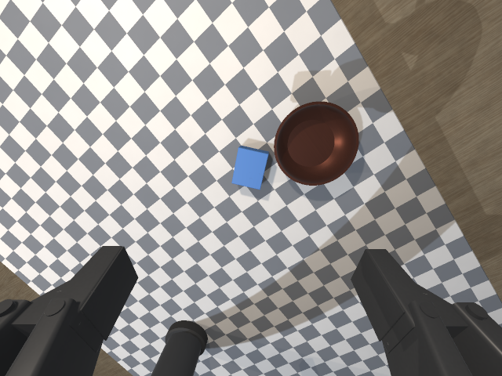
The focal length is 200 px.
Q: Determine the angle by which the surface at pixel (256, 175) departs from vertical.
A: 90 deg
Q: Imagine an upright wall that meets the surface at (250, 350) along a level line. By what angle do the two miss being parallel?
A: 90 deg
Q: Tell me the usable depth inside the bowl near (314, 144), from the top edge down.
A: 32 mm
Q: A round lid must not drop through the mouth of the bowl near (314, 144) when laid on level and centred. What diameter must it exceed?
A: 104 mm
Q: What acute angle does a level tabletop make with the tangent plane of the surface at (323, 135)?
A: 0 deg
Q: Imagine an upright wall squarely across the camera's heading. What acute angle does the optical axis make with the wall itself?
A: 18 deg
